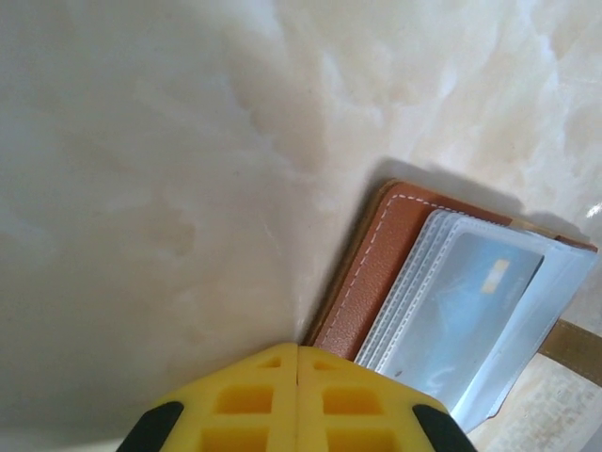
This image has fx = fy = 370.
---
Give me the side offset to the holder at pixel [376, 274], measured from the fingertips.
right by 19 millimeters
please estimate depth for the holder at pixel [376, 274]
90 millimeters
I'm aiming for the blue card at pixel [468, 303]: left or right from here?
right
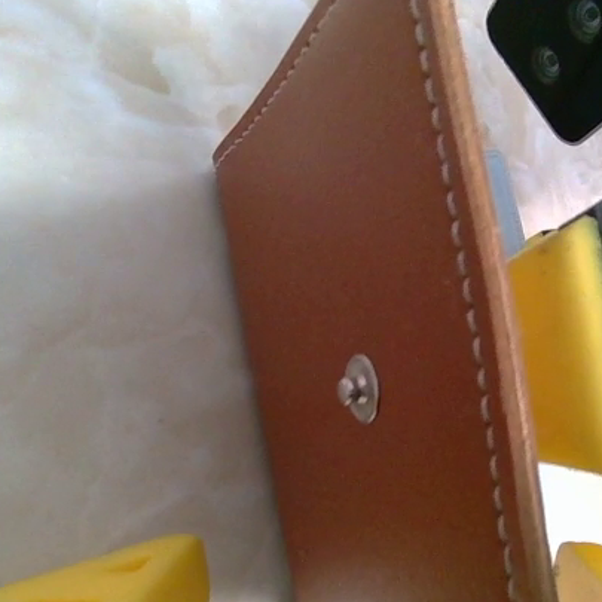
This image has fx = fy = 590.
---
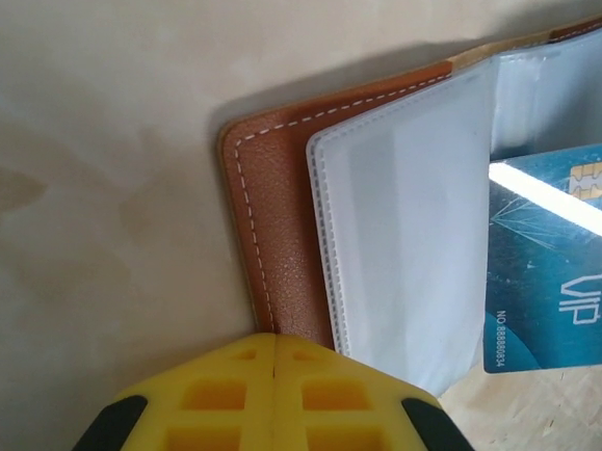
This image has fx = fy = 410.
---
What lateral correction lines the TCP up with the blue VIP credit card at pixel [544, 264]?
right by 81 millimeters
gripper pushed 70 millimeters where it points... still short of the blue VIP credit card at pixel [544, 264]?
no
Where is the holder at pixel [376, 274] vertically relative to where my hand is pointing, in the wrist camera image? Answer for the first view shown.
up by 23 millimeters
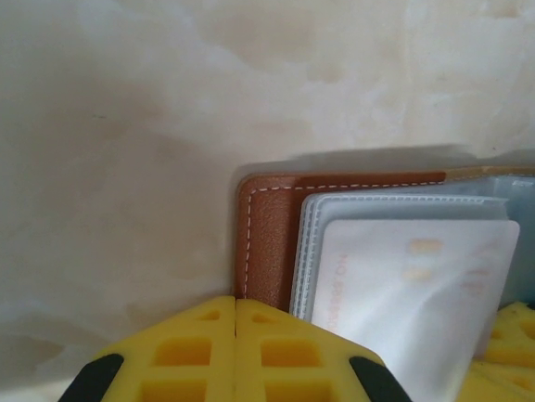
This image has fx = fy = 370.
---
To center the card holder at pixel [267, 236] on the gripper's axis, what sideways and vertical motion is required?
right by 7 millimeters; up by 22 millimeters
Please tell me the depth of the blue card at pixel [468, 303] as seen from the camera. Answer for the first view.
110 millimeters
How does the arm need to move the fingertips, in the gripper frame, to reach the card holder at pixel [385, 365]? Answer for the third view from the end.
right by 1 millimeter; up by 35 millimeters; forward by 3 millimeters
